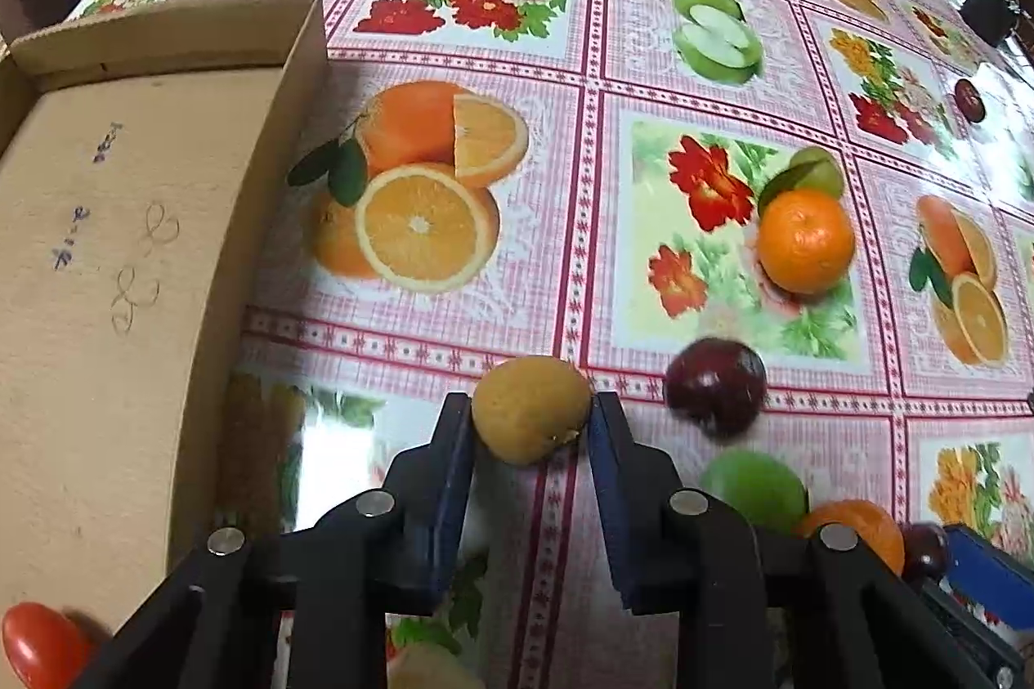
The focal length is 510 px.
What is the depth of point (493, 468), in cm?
12.6
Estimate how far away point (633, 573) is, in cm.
6.6
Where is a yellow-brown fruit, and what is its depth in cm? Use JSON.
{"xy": [525, 424], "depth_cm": 10.8}
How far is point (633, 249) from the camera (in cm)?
16.0
